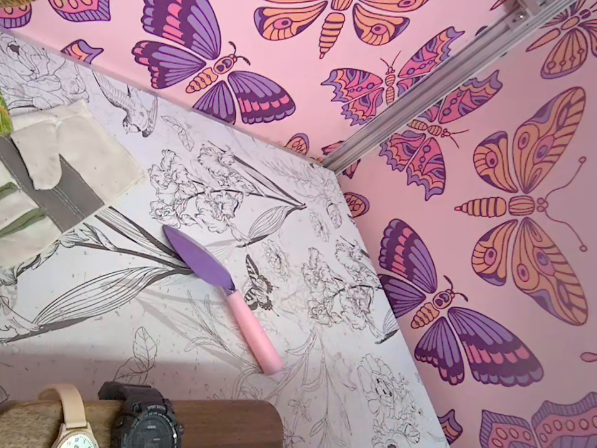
pixel (442, 368) distance from viewpoint: 84.9 cm
Euclidean pixel (65, 429)–pixel (442, 368): 74.2 cm
depth at pixel (163, 60): 63.1 cm
depth of pixel (65, 429): 22.0 cm
farther item, pixel (24, 134) vs pixel (532, 283): pixel (532, 283)
pixel (228, 5) camera depth: 61.3 cm
pixel (271, 99) depth: 80.3 cm
